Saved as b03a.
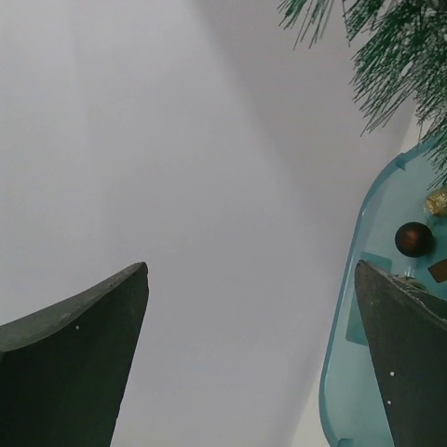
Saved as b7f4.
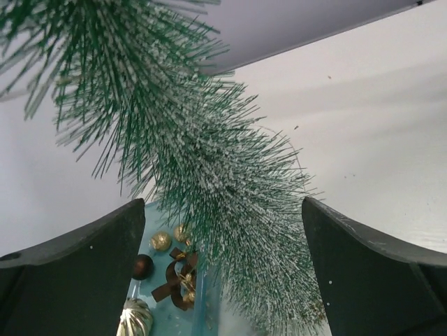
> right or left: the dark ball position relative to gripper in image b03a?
Right
